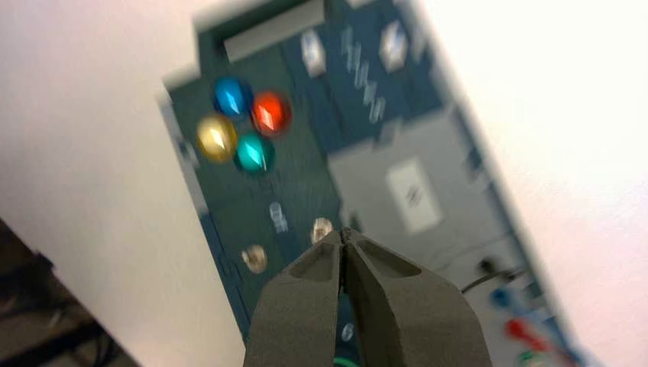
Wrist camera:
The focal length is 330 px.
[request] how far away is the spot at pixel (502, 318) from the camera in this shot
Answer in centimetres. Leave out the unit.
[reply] 22.9
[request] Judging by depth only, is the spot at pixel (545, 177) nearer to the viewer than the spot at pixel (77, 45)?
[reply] Yes.
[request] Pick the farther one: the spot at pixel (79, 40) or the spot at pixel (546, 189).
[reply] spot at pixel (79, 40)
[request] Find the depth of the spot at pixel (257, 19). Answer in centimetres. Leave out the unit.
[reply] 27.2
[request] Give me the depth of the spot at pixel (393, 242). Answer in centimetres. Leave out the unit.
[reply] 24.1
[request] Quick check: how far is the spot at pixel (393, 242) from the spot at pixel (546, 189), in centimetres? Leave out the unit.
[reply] 13.7
